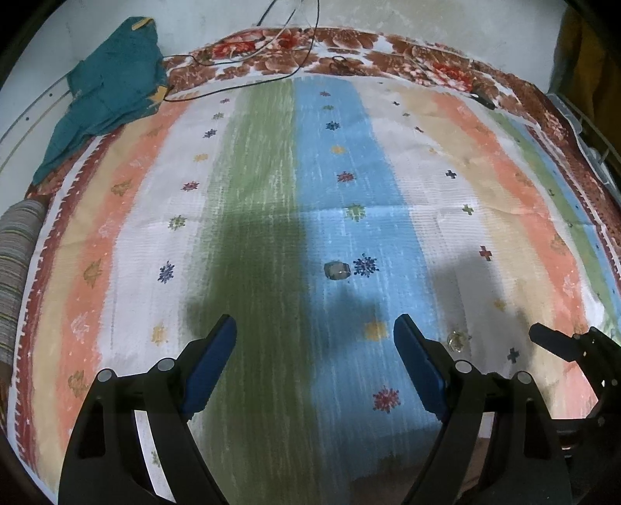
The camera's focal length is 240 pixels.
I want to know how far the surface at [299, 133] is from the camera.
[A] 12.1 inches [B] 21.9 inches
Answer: A
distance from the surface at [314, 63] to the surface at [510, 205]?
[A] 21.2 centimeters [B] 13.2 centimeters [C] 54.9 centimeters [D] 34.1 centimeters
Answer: C
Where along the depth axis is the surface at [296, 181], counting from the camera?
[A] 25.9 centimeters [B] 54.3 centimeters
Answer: A
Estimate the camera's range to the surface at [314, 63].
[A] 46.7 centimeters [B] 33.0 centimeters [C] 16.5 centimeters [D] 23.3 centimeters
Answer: A
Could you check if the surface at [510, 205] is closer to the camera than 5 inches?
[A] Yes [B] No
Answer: B
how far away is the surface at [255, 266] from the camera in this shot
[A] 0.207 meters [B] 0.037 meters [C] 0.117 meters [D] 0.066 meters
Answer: A
